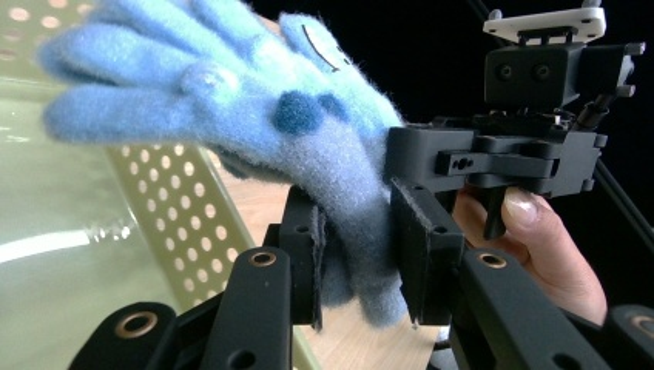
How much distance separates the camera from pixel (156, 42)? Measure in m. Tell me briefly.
The camera is separated from pixel (156, 42) by 0.087 meters.
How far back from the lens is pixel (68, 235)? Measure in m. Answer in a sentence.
In this image, the depth of pixel (68, 235) is roughly 0.202 meters.
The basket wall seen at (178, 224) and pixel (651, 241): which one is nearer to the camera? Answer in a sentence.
Between the basket wall seen at (178, 224) and pixel (651, 241), the one that comes first in depth is the basket wall seen at (178, 224).
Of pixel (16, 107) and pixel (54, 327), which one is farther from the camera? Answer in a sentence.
Comparing pixel (16, 107) and pixel (54, 327), the more distant object is pixel (16, 107).
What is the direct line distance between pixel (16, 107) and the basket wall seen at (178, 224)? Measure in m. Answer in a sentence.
distance from pixel (16, 107) to the basket wall seen at (178, 224) is roughly 0.131 meters
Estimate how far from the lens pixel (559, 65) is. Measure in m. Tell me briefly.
Along the camera's viewing axis, pixel (559, 65) is 0.174 meters out.
